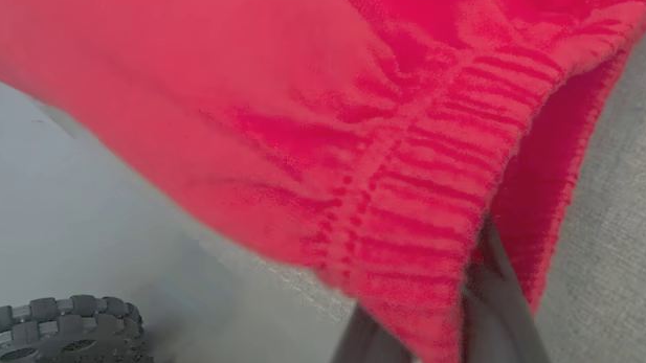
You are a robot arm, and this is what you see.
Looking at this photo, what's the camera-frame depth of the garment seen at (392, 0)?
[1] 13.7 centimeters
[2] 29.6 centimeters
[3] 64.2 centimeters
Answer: 1
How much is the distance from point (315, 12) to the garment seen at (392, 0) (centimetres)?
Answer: 2.1 centimeters.
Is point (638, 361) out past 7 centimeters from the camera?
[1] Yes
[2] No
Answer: 1
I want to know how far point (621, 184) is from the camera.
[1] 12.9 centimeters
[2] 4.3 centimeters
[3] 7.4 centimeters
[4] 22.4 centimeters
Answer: 1
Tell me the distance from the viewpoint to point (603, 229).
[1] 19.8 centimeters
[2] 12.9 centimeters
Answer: 2
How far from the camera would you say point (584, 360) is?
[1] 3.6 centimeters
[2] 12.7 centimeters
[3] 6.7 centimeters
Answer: 2
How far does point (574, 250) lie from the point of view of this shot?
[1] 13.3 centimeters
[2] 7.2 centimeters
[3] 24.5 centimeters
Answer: 1
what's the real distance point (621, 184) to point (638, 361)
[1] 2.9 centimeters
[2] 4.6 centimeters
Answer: 2
